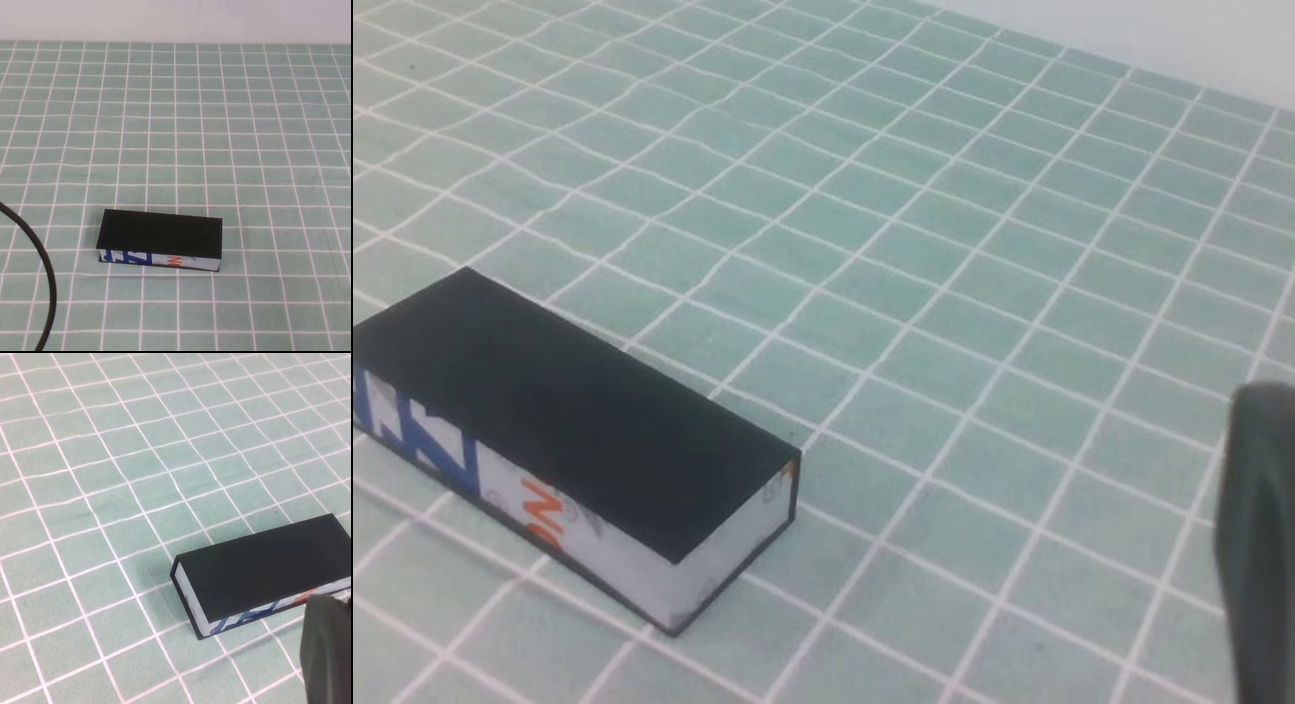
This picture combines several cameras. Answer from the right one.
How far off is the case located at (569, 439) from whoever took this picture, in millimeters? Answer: Approx. 427 mm.
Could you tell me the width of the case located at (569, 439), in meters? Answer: Approx. 0.074 m.
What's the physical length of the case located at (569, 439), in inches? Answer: Approx. 6.8 in.
